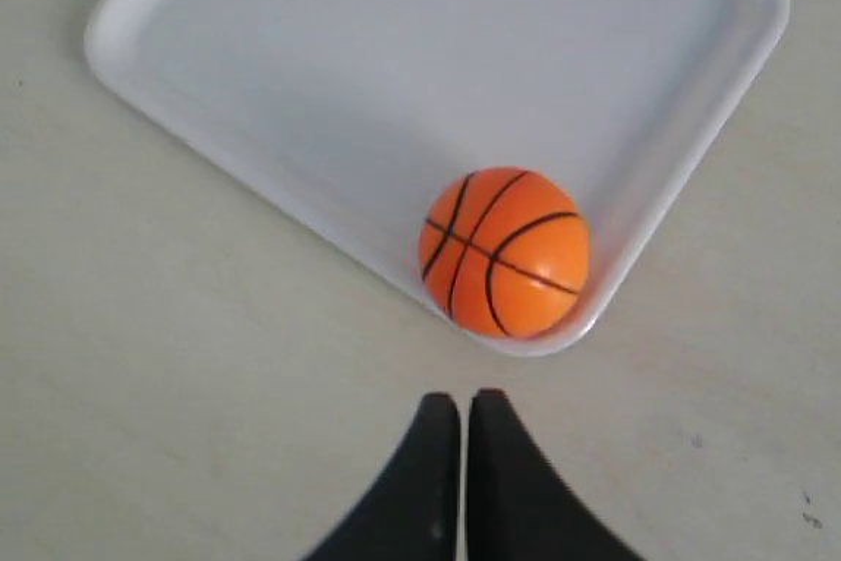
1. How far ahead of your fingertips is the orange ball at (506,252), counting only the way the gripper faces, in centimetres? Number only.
10.5
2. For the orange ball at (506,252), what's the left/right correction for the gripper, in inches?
right 0.5
